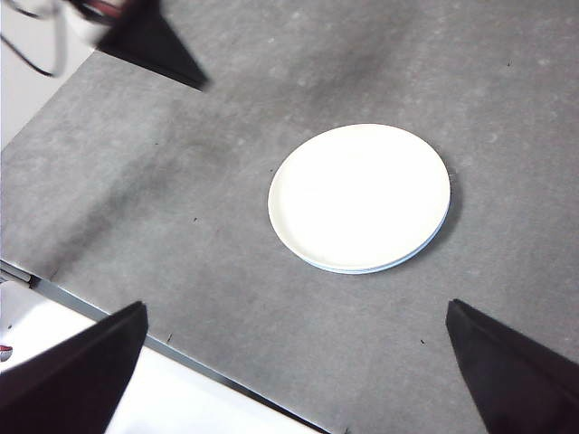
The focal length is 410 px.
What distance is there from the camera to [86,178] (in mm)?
645

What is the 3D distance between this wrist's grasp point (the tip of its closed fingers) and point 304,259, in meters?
0.324

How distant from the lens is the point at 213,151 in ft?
1.963

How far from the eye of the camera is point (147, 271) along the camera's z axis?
52.1 cm

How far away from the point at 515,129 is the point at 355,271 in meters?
0.257

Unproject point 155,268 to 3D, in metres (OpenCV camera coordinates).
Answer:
(-0.180, 0.068, 0.520)

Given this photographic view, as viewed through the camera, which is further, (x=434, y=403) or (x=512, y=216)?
(x=512, y=216)

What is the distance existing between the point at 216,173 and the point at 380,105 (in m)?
0.246

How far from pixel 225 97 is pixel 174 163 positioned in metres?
0.140

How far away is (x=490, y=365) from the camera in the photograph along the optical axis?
99mm

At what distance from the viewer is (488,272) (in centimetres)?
40.7

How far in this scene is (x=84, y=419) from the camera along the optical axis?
9.4cm

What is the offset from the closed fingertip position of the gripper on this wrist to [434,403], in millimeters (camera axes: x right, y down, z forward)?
(121, 137, 239)

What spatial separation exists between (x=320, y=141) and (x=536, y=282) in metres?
0.289

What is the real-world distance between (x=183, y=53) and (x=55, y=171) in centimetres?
44.9

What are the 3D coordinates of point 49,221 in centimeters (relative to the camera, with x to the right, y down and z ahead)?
(-37.3, 1.0, 61.8)

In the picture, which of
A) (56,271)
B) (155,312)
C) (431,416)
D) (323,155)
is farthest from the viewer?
(56,271)

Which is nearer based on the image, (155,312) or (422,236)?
(422,236)

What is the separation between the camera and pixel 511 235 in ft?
1.375

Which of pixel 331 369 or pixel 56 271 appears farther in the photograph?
pixel 56 271

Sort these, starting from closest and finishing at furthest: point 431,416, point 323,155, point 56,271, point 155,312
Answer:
point 431,416 < point 155,312 < point 323,155 < point 56,271

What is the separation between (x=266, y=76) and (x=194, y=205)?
24.8 centimetres

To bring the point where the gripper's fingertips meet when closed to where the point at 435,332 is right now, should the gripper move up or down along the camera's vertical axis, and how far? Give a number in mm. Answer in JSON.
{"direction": "down", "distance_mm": 82}

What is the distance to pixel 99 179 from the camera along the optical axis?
637mm

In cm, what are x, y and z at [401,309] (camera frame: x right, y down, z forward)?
(10.5, 9.5, 41.2)

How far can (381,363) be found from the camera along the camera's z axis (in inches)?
15.40

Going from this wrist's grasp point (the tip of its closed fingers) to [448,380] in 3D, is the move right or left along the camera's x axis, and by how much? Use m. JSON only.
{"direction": "right", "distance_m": 0.135}
